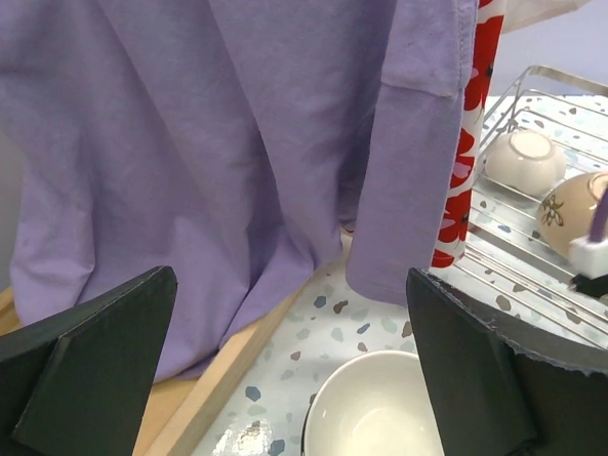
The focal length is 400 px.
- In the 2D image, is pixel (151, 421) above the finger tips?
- No.
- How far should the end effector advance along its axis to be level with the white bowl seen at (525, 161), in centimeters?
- 29cm.
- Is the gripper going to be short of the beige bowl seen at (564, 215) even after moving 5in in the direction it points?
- Yes.
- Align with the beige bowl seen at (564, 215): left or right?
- Right.
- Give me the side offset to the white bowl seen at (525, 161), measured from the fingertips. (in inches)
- Right 11in.
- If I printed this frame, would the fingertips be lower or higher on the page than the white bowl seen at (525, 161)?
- Lower.
